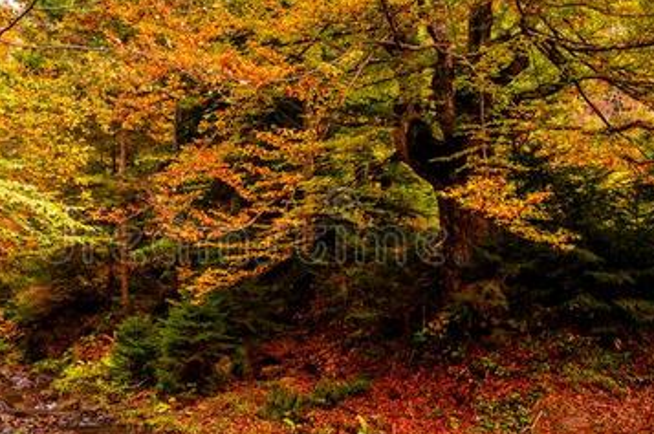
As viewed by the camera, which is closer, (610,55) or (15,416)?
(610,55)

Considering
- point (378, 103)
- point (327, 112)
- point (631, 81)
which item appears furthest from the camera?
point (378, 103)

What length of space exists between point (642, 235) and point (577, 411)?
376cm

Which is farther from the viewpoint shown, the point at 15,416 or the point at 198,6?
the point at 15,416

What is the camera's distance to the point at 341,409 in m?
12.2

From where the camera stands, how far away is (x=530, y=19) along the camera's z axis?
35.1 feet

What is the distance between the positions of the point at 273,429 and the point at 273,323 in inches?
168

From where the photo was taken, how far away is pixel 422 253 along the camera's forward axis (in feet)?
45.3

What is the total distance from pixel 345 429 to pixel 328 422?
41 cm

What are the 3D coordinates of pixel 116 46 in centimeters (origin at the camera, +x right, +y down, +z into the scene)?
(-277, -224, 844)

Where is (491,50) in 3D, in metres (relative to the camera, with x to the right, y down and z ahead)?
(2.32, -2.38, 9.77)

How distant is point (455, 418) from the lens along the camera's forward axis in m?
11.2

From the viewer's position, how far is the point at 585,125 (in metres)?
11.4

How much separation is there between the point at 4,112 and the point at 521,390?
9.29m

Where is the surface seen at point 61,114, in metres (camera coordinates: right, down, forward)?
(-5.27, -2.04, 12.60)

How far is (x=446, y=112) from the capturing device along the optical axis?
12184 millimetres

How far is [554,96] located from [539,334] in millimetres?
4331

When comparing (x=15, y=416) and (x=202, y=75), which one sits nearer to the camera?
(x=202, y=75)

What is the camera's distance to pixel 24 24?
24.7 ft

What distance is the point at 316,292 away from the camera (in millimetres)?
16776

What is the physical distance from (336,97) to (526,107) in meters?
3.04

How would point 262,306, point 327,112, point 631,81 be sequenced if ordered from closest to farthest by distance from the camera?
point 631,81, point 327,112, point 262,306

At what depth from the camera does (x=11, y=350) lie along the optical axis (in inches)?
899
